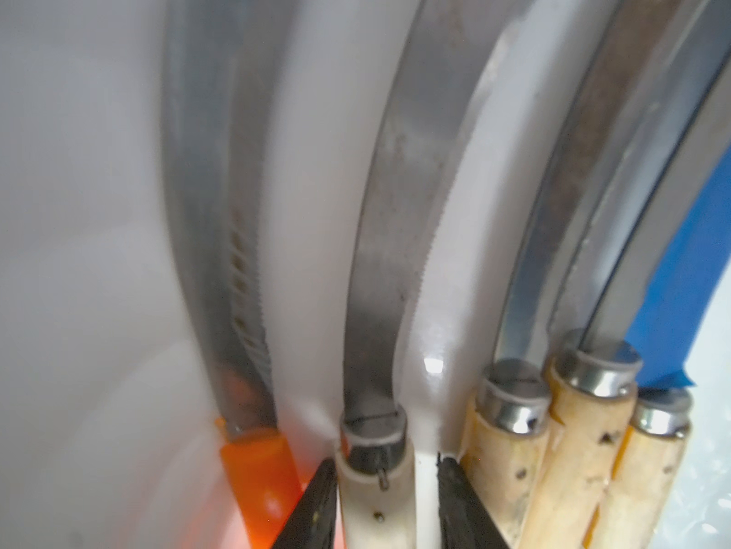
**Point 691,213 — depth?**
7.0 centimetres

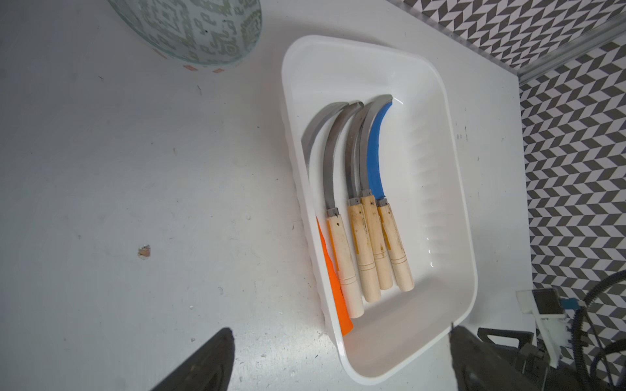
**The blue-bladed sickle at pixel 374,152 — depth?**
33.9 centimetres

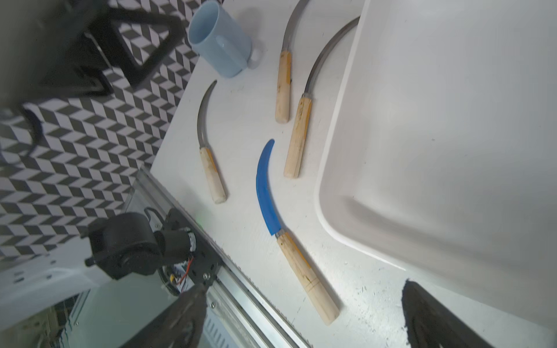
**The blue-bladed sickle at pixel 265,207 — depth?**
33.5 centimetres

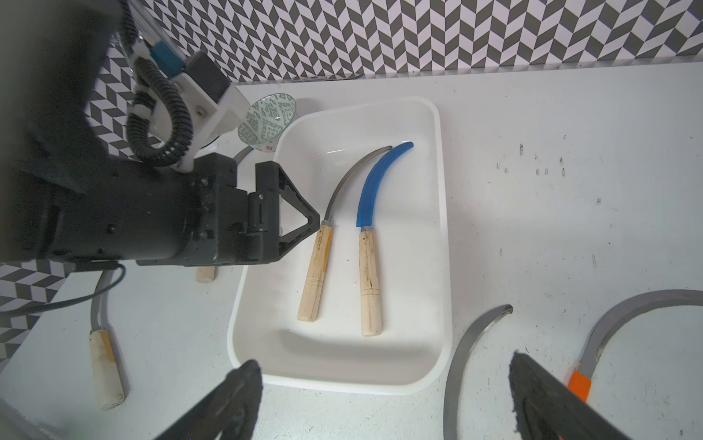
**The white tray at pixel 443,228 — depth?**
27.1 centimetres

